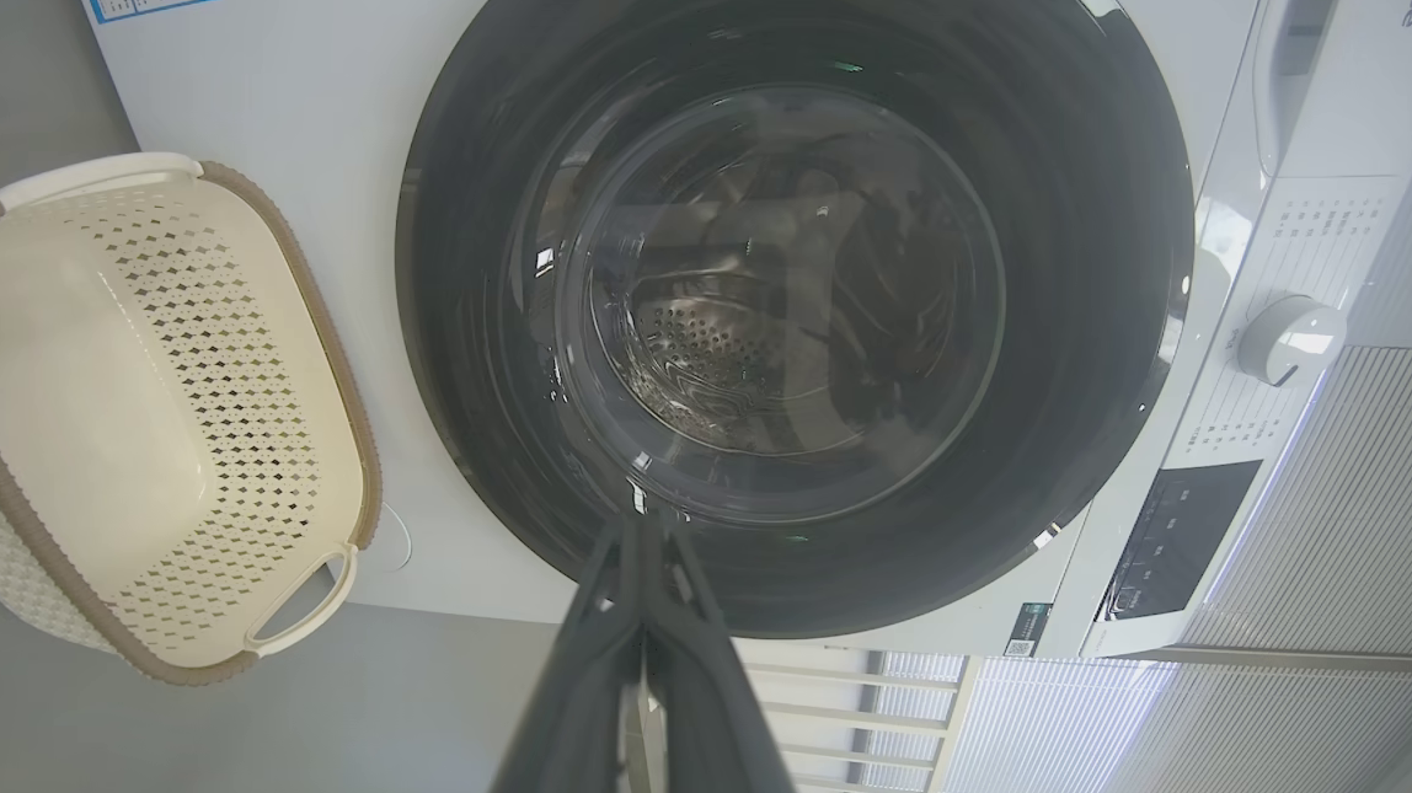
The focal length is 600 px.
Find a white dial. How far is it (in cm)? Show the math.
Pixel: (1294, 336)
Edge pixels: (1271, 384), (1313, 299)
Span in pixels = sqrt((1313 - 1271)^2 + (384 - 299)^2) = 95 px
Physical span: about 5.3 cm
Distance = focal length * physical span / span in pixels = 600 * 5.3 / 95 = 33.5 cm
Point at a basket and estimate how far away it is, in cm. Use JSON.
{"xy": [124, 440], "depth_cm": 41.3}
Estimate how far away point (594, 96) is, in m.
0.326
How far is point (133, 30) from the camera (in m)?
0.353
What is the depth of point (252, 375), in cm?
44.4
